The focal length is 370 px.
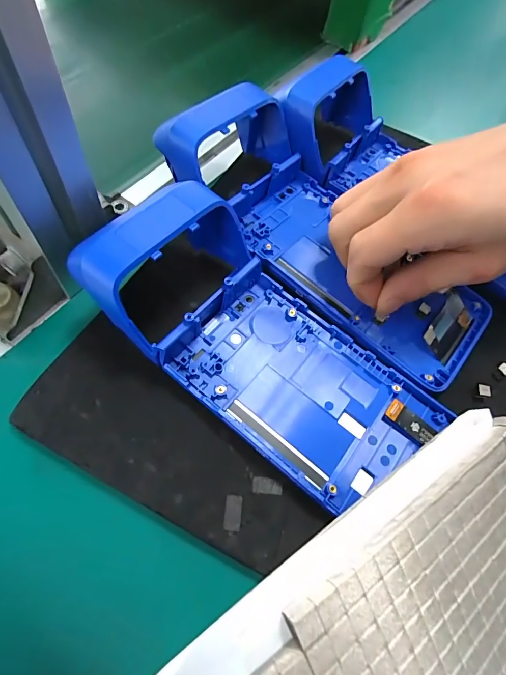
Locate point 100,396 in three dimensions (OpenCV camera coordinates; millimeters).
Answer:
(-76, 29, 182)

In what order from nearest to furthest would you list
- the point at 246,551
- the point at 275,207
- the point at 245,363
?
1. the point at 246,551
2. the point at 245,363
3. the point at 275,207

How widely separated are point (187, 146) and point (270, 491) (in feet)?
0.630

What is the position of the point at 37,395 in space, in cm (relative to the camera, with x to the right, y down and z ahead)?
(-10.5, 2.8, 17.9)

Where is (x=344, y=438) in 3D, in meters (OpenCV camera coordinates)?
(0.046, 0.051, 0.184)

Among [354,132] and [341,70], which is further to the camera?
[354,132]

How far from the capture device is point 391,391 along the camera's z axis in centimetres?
19.6

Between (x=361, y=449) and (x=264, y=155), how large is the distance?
214mm

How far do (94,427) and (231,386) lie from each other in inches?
2.68

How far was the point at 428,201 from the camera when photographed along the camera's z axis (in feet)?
0.522

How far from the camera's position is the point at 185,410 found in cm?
18.5

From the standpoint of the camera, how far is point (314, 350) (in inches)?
7.95

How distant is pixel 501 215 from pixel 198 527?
0.190 meters

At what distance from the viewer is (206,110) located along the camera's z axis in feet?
0.717

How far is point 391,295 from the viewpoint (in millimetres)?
203

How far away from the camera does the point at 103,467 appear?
0.169 meters

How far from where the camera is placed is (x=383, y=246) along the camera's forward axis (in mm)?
177

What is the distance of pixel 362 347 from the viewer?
20.5 centimetres

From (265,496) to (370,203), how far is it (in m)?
0.152

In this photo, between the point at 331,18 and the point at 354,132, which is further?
the point at 331,18

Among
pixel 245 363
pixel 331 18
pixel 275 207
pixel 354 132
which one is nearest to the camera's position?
pixel 245 363

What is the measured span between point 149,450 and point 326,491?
84mm

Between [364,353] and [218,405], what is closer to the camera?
[218,405]
